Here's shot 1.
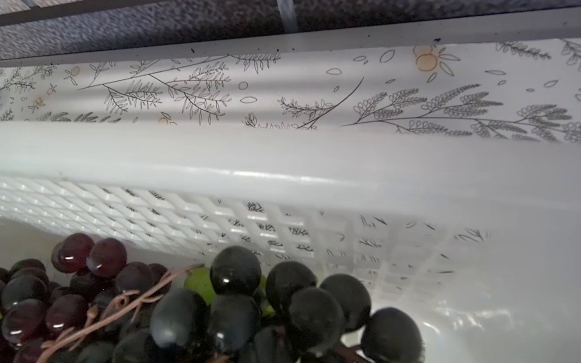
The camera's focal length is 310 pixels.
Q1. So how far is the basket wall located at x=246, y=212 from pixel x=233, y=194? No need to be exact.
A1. 11 millimeters

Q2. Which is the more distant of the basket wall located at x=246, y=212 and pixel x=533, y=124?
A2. pixel x=533, y=124

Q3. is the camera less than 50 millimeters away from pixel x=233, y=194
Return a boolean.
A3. false

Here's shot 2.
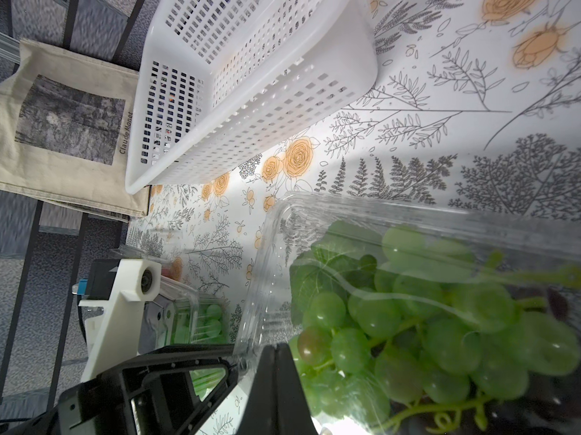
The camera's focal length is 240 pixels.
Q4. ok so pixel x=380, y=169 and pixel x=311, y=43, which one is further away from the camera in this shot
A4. pixel x=380, y=169

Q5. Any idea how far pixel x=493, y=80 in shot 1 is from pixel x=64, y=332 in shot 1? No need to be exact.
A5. 234 millimeters

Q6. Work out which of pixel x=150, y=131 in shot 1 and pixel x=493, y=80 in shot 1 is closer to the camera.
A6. pixel x=150, y=131 in shot 1

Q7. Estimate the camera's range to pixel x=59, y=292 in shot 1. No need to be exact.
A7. 138 millimeters

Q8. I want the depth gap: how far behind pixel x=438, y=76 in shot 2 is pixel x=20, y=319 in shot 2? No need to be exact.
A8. 335 millimeters

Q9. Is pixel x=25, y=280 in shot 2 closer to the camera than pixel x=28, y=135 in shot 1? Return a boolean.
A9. false

